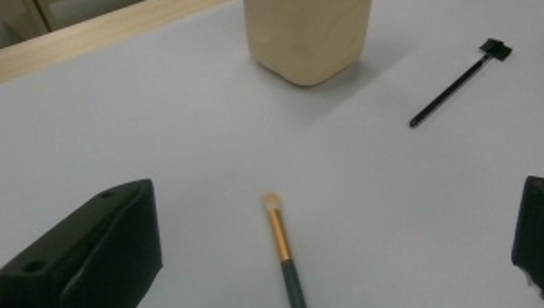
**Question:** Could you check which is nearer to the camera, the orange ferrule at pixel (280, 234) or the cream square cup at pixel (310, 9)? Use a full sentence.
**Answer:** Measured from the camera, the closer of the orange ferrule at pixel (280, 234) and the cream square cup at pixel (310, 9) is the orange ferrule.

**Question:** What distance separates pixel (222, 174) from the camera? Use a full sentence.
**Answer:** The camera depth at pixel (222, 174) is 26.6 cm.

**Question:** How far into the scene is pixel (229, 261), counting from the camera? Use a full sentence.
**Answer:** In this image, the depth of pixel (229, 261) is roughly 22.2 cm.

**Question:** How far away does pixel (432, 71) sit from the point where this was shot? Use a full sentence.
**Answer:** From the viewpoint of this photo, pixel (432, 71) is 34.3 cm away.

**Question:** Where along the depth axis is pixel (86, 77), counting from the camera? Use a full sentence.
**Answer:** The z-distance from the camera to pixel (86, 77) is 34.4 cm.

**Question:** Out of pixel (465, 71) and pixel (419, 265), which one is the farther away? Use a full sentence.
**Answer:** For pixel (465, 71) versus pixel (419, 265), the deeper object is pixel (465, 71).

**Question:** Give the depth of pixel (40, 124) relative to the camera. Use a full sentence.
**Answer:** Measured from the camera, pixel (40, 124) is 30.4 cm away.

